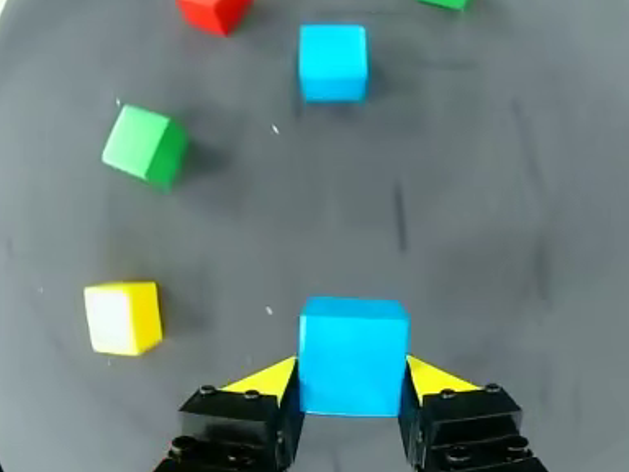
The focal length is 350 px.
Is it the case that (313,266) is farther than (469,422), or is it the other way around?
(313,266)

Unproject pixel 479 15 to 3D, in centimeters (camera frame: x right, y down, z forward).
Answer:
(9.9, -14.2, 16.9)

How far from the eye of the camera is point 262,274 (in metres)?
0.169

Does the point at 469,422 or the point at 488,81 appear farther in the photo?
the point at 488,81

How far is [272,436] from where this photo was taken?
0.219 ft

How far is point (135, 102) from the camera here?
17.6 cm

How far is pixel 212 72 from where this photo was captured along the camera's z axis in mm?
175

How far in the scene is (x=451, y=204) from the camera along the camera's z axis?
16.6cm

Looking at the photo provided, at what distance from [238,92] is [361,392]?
0.516ft

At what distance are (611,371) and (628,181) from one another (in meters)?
0.133

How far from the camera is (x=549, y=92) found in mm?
165

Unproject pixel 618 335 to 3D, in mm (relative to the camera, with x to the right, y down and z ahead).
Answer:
(197, 67, 156)

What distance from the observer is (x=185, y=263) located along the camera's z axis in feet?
0.560

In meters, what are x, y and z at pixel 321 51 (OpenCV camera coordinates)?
(0.001, -0.084, 0.143)

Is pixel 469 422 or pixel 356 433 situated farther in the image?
pixel 356 433

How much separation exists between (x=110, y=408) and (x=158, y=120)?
17.1cm

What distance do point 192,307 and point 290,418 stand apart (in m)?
0.105

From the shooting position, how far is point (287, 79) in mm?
172

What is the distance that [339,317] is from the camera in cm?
8.8

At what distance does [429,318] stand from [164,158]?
15.4cm

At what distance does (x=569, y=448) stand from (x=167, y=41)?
37.5 centimetres
